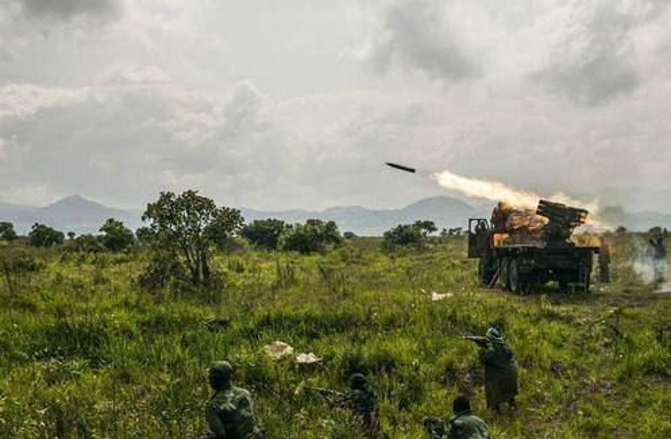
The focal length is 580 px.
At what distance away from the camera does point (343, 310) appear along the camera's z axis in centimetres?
1289

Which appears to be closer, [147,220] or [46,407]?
[46,407]

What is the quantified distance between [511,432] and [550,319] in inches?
228

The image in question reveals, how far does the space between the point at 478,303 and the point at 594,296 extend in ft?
15.2

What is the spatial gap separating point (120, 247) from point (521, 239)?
2340cm

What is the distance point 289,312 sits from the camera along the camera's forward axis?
12.7 m

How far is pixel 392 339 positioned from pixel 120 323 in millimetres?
5361

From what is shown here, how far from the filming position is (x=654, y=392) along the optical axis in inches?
350

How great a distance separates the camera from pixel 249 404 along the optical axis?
579cm

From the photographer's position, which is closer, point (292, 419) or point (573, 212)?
point (292, 419)

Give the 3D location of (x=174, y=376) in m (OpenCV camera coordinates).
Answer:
(-2.63, 2.58, 9.63)

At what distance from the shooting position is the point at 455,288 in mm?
17687

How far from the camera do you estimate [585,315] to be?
1346 centimetres

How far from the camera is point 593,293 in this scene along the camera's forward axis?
1691 cm

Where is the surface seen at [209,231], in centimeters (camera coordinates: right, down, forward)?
(-359, 38, 1706)

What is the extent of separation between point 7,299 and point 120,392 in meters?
5.48

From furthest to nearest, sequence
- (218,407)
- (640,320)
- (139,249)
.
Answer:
(139,249), (640,320), (218,407)

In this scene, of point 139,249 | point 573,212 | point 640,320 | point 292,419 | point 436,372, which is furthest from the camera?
point 139,249

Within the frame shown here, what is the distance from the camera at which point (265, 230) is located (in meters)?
41.4

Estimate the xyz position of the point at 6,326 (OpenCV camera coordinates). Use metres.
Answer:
(-6.14, 2.02, 11.25)

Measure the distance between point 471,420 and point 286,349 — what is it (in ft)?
16.7

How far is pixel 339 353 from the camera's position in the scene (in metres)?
10.6

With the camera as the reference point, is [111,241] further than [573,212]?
Yes
